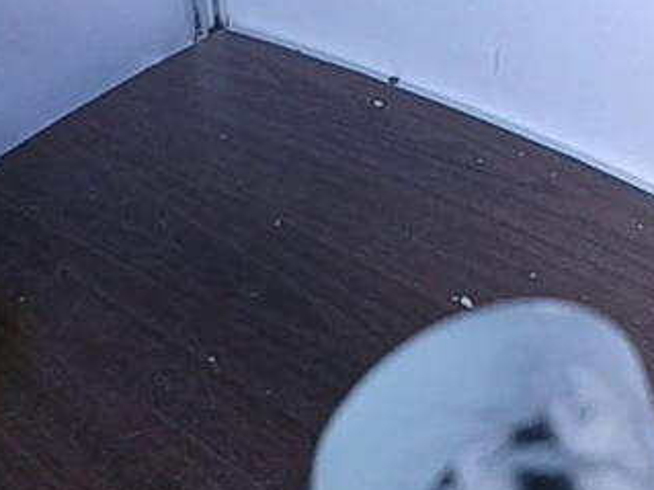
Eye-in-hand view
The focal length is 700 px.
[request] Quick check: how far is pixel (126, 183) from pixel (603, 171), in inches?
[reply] 13.3 in
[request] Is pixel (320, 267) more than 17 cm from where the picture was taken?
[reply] Yes
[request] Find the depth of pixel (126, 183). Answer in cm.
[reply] 46.8 cm
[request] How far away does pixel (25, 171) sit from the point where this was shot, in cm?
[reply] 48.6 cm
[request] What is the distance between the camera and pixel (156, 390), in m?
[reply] 0.339 m
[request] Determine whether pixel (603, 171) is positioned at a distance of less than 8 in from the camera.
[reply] No
